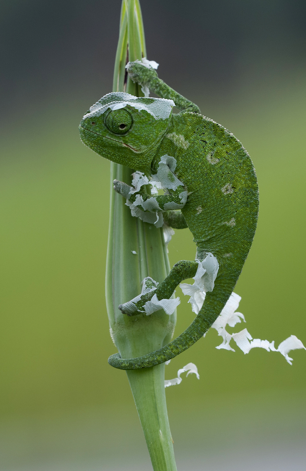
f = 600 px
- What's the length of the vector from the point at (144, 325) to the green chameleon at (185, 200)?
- They're about 4.3 cm apart.
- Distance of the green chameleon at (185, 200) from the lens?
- The camera is 19.6 cm from the green chameleon at (185, 200).
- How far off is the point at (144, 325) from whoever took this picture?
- The point at (144, 325) sits about 19.2 cm away.
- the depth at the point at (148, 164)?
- It's roughly 19.6 cm from the lens.
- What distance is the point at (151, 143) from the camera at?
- It's 19.3 cm away.
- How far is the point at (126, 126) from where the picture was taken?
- 18.9 cm or so.
